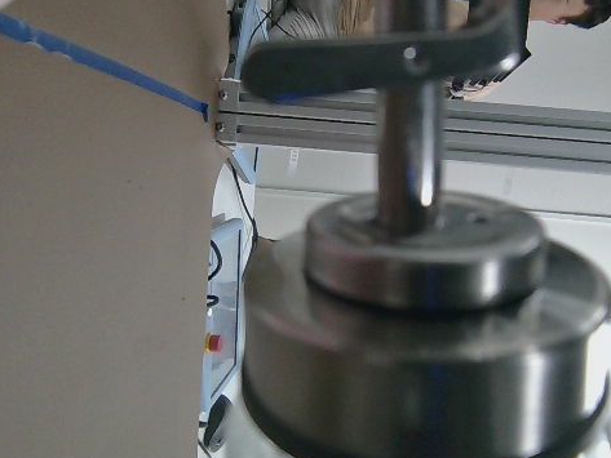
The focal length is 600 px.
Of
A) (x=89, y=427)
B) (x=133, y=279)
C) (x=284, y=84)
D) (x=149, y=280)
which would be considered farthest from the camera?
(x=149, y=280)

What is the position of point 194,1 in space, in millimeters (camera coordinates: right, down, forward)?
(-98, -202, 543)

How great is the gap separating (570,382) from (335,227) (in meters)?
0.078

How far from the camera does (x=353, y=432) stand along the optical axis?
0.488 ft

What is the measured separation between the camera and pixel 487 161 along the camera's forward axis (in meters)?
0.583

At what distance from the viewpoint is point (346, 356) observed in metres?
0.147

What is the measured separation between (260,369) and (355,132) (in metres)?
0.459

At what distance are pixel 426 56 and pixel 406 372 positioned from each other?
3.00 inches

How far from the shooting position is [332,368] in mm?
149

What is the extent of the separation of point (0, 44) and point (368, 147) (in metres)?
0.374

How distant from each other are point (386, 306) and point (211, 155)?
492 mm

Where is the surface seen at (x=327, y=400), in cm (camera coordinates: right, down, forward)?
(0.6, 4.4, 15.1)

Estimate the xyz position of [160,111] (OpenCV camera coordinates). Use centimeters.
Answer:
(-11.5, -9.4, 49.0)

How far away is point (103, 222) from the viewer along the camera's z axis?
0.407 metres

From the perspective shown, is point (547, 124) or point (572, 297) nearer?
point (572, 297)

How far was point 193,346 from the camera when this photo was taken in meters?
0.627

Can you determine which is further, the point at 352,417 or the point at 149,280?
the point at 149,280

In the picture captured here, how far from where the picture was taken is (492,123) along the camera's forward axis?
578 mm

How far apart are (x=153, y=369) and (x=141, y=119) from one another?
0.213 metres

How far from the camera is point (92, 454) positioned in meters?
0.418

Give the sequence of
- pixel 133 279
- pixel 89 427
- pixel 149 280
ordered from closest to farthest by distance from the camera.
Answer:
1. pixel 89 427
2. pixel 133 279
3. pixel 149 280

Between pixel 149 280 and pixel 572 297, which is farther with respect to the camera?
pixel 149 280

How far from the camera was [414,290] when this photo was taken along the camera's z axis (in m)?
0.151
